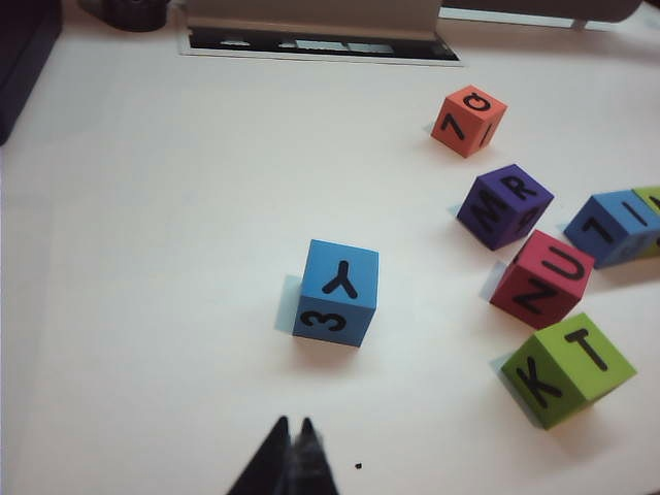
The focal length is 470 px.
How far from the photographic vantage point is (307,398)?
30.5cm

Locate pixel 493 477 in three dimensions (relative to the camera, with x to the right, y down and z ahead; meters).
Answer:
(0.096, 0.143, 0.293)

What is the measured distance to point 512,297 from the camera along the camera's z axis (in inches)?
14.67

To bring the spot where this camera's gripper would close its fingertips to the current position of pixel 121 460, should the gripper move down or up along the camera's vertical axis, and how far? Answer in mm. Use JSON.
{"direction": "down", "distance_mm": 80}

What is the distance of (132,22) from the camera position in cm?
57.0

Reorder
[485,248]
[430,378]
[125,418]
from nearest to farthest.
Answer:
[125,418], [430,378], [485,248]

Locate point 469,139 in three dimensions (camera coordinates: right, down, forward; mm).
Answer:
(141, -118, 506)

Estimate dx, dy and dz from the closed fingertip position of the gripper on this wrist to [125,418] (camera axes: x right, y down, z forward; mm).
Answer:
(-117, 62, 183)

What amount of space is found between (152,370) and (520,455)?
9.58 inches

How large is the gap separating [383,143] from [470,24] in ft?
1.366

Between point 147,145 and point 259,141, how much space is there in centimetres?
10.5

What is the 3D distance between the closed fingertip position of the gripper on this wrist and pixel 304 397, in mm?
219

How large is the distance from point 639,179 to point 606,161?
0.042m

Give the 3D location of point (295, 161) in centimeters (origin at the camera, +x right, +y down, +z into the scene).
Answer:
(-4.3, -8.7, 46.4)

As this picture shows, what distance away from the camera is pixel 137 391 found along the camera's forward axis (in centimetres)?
28.9

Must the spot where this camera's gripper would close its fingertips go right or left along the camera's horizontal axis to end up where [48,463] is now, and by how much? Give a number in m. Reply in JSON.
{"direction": "left", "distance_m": 0.149}

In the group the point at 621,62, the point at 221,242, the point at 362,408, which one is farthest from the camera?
the point at 621,62

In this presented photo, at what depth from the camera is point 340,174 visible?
46.3 cm

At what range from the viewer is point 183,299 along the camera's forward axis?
13.26 inches

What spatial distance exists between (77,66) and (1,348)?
1.113ft

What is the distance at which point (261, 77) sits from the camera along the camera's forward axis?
1.825ft

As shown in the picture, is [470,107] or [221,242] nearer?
[221,242]

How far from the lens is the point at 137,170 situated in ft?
1.361

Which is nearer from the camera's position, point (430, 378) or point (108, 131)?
point (430, 378)

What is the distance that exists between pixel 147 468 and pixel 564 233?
0.411m

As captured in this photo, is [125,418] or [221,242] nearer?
[125,418]

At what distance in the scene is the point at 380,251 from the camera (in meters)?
0.405
